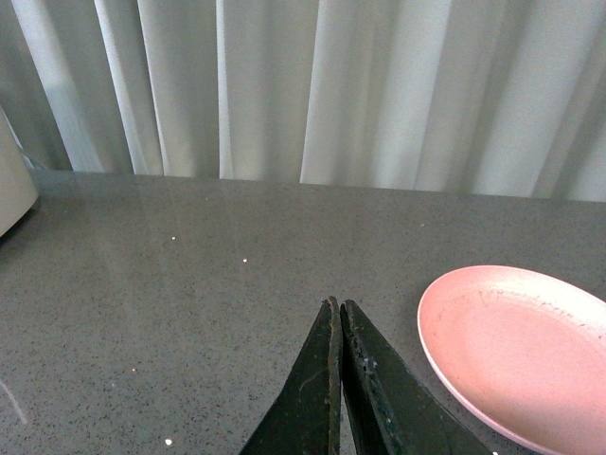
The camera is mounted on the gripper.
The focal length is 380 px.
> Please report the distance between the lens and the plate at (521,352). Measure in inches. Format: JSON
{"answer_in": 14.8}
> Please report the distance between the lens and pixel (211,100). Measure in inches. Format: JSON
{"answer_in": 25.7}
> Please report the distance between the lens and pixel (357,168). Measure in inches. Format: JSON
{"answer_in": 27.7}
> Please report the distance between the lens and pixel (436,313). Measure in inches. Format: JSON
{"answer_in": 16.1}
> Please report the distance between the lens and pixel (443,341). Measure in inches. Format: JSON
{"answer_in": 15.1}
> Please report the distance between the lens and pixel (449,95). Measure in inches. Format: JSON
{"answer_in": 23.2}
